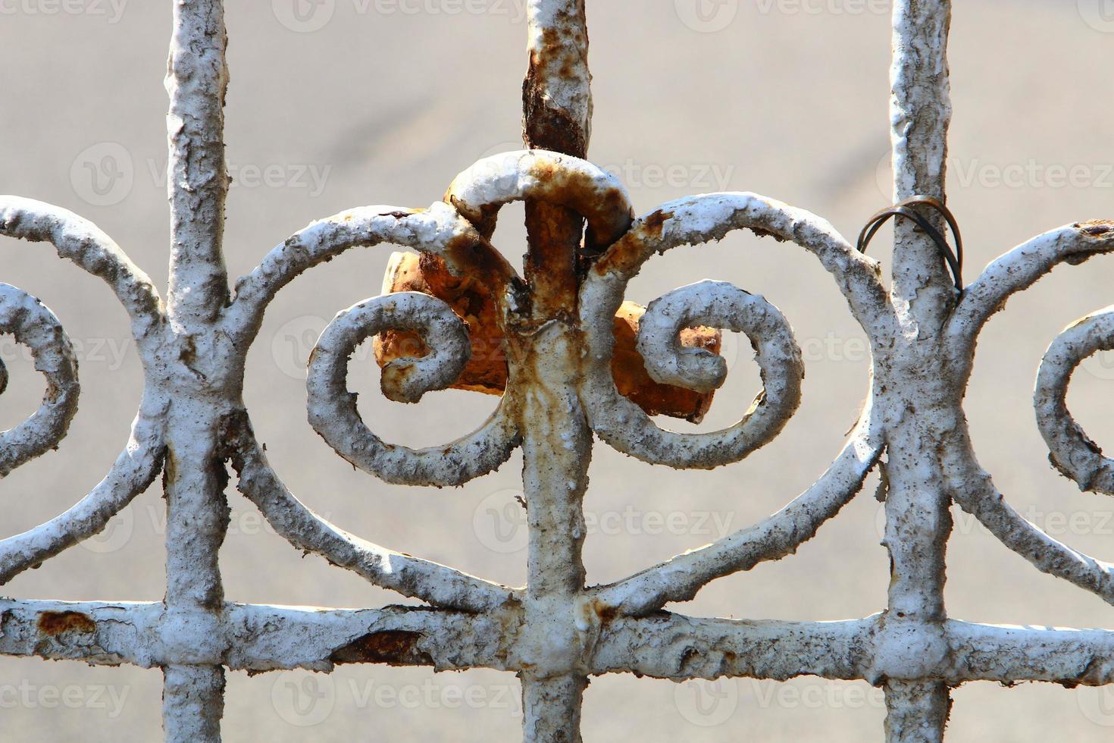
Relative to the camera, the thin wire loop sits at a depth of 48 cm.
